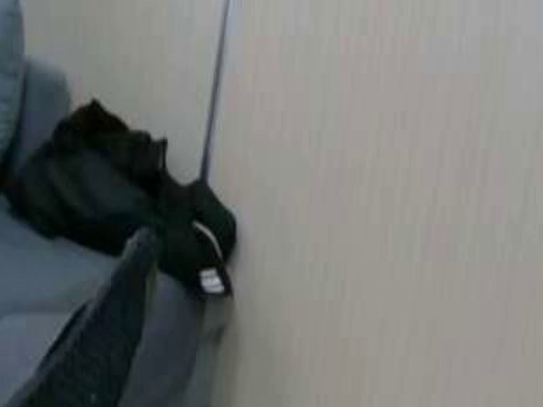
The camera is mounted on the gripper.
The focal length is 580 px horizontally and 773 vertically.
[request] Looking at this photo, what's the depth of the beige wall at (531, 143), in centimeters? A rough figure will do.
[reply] 111
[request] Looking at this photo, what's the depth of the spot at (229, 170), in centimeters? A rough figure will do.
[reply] 142
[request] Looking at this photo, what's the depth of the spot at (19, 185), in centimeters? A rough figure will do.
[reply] 135
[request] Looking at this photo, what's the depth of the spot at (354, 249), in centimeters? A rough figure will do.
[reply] 128
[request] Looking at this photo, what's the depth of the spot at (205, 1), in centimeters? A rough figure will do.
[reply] 146
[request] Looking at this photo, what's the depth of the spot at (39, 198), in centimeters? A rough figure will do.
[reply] 128
